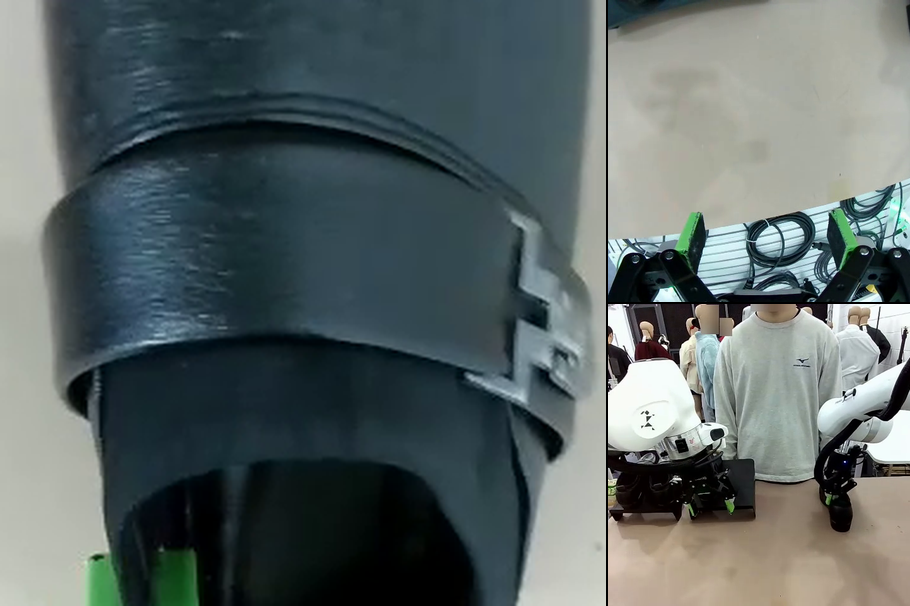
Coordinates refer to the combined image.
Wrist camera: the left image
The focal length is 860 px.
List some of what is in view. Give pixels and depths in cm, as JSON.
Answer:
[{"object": "small metal buckle", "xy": [550, 320], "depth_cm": 12.4}, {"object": "black shoe", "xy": [323, 190], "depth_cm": 10.8}]

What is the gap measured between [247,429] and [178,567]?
0.114 ft

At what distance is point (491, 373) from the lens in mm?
115

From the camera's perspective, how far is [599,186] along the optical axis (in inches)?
6.93

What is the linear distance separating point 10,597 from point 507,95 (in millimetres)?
199

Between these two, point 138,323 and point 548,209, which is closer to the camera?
point 138,323

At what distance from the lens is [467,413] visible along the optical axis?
114 mm

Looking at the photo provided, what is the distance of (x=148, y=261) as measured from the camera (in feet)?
0.35

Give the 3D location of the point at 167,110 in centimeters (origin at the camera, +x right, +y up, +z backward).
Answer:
(-1.7, 2.6, -11.1)

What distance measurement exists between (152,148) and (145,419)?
0.118 feet

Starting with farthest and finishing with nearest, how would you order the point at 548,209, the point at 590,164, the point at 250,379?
the point at 590,164, the point at 548,209, the point at 250,379

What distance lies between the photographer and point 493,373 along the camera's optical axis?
11.5 cm

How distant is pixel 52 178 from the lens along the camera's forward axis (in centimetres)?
17.7

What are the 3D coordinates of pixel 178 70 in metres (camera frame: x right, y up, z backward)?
(-0.016, 0.031, -0.112)

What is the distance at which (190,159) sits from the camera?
108 millimetres

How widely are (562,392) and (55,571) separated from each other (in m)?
0.16

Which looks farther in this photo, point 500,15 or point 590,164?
point 590,164

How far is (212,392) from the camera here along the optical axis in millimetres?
107
